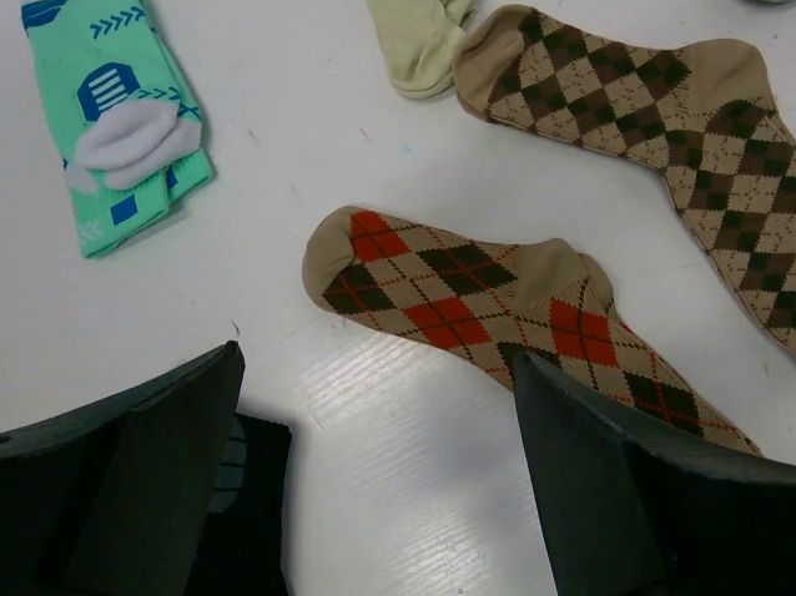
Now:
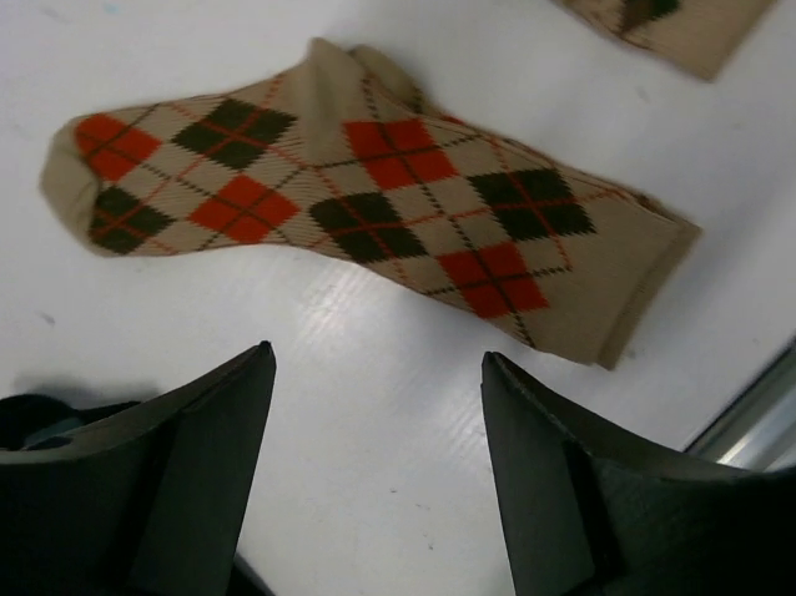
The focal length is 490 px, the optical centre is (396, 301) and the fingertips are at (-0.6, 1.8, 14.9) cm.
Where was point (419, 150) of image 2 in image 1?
[598, 339]
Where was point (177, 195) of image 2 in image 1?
[405, 291]
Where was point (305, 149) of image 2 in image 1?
[514, 301]
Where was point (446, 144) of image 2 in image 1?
[618, 343]
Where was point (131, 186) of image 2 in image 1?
[375, 270]
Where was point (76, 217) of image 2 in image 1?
[324, 274]
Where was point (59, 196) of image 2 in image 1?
[321, 255]
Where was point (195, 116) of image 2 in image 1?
[442, 244]
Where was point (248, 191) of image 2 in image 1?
[457, 311]
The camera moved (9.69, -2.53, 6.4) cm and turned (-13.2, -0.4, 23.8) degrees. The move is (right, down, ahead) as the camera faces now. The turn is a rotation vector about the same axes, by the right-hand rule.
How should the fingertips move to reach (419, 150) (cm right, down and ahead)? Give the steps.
Same point in image 1: (598, 339)
Lens distortion: small
Without the rotation = (598, 339) rotated by (13.2, 0.4, -23.8) degrees = (582, 140)
Disparity in x = 582 - 419 = 163 px
Pixels from centre = 582 - 396 = 186 px
Depth = (focal length × move right - pixels from centre × move ahead) / disparity = (490 × 9.69 - 186 × 6.4) / 163 = (4748.1 - 1190.4) / 163 = 3557.7 / 163 = 21.8 cm
Right of the camera = (x - centre x) × depth / focal length = (419 - 396) × 21.8 / 490 = 1.0 cm
Down from the camera = (y - centre y) × depth / focal length = (150 - 301) × 21.8 / 490 = -6.7 cm
From the fingertips = (right, down, depth) - fingertips = (1.0, -6.7, 21.8) - (-0.6, 1.8, 14.9) = (1.6, -8.5, 6.9) cm
Between the fingers? no
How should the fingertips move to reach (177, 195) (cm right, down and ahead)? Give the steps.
Same point in image 1: (405, 291)
Lens distortion: small
Without the rotation = (405, 291) rotated by (13.2, 0.4, -23.8) degrees = (380, 175)
Disparity in x = 380 - 177 = 203 px
Pixels from centre = 380 - 396 = -16 px
Depth = (focal length × move right - pixels from centre × move ahead) / disparity = (490 × 9.69 - (-16) × 6.4) / 203 = (4748.1 - (-102.4)) / 203 = 4850.5 / 203 = 23.9 cm
Right of the camera = (x - centre x) × depth / focal length = (177 - 396) × 23.9 / 490 = -10.7 cm
Down from the camera = (y - centre y) × depth / focal length = (195 - 301) × 23.9 / 490 = -5.2 cm
From the fingertips = (right, down, depth) - fingertips = (-10.7, -5.2, 23.9) - (-0.6, 1.8, 14.9) = (-10.1, -7.0, 9.0) cm
Between the fingers? no
